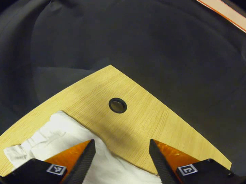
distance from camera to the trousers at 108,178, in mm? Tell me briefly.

190mm from the camera.

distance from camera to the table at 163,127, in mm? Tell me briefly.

359mm from the camera.

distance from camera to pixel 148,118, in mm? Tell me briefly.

368mm from the camera.

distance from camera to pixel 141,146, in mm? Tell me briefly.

286mm from the camera.

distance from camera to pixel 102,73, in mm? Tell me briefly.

438mm from the camera.

